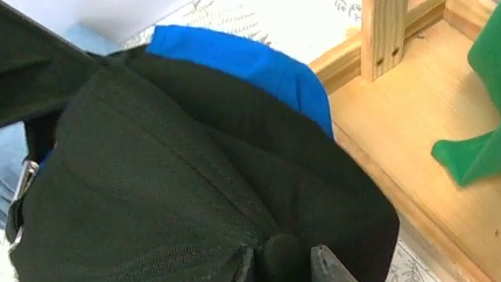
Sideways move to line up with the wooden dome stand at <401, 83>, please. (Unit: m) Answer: It's 0.127 m to the right.
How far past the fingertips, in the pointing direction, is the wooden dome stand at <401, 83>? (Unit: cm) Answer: 33.9 cm in the pointing direction.
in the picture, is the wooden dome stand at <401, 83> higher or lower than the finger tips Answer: In the picture, the wooden dome stand at <401, 83> appears higher than the finger tips.
